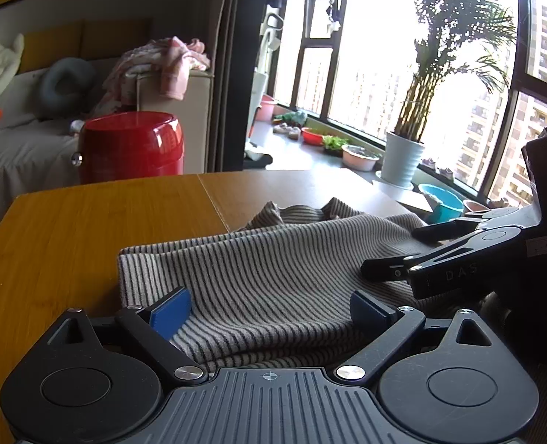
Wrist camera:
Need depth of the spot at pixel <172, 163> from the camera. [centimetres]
Somewhere near 56.7 centimetres.
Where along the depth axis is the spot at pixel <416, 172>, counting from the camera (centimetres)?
Estimated at 197.1 centimetres.
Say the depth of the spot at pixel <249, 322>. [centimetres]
15.0 centimetres, roughly.
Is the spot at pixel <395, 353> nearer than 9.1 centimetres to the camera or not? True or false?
true
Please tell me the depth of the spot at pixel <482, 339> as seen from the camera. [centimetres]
I'd say 6.5 centimetres.
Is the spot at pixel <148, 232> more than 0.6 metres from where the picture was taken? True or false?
false
